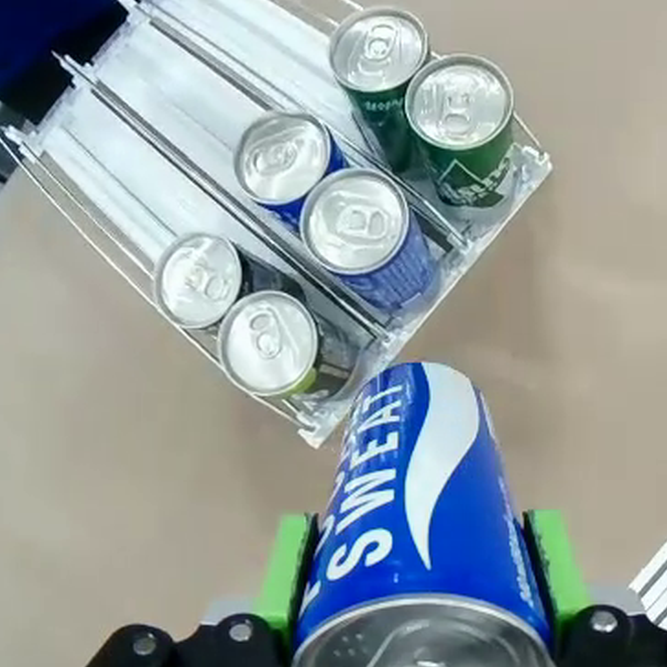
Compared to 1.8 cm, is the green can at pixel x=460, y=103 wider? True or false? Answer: true
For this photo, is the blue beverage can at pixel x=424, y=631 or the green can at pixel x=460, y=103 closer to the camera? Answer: blue beverage can
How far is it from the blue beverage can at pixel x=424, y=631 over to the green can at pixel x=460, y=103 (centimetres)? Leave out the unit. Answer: 26.1
